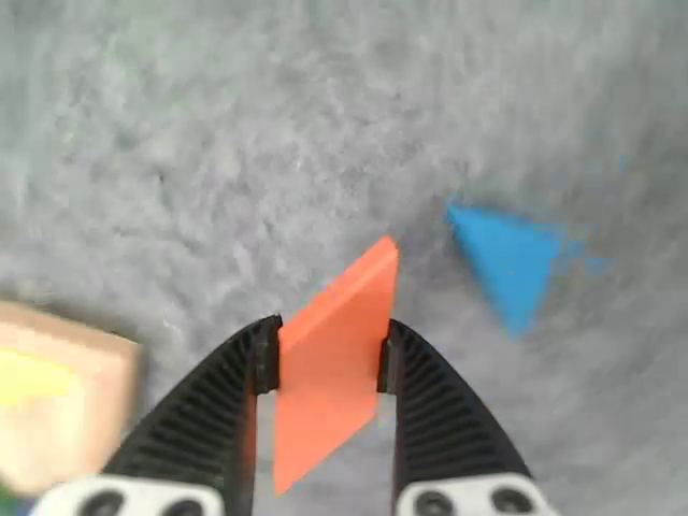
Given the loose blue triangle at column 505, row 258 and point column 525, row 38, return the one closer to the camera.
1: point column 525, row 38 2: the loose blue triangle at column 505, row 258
1
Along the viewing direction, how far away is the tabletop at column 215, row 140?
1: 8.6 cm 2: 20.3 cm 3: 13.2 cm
3
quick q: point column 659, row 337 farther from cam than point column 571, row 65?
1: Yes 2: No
1
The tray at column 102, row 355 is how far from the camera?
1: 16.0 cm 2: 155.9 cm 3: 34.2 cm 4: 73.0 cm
1
